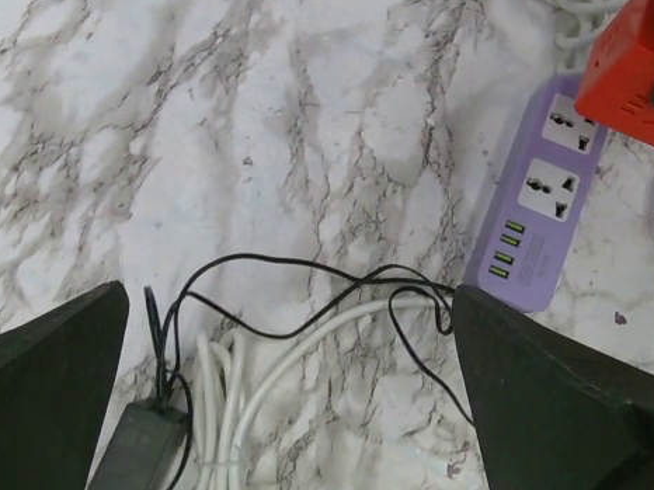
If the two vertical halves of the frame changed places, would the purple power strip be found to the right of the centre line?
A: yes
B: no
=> B
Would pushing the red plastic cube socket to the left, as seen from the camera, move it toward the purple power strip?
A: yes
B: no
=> A
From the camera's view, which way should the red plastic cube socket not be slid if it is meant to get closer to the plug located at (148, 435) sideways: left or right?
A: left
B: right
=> B
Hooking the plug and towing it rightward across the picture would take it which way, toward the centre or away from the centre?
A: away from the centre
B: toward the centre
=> B
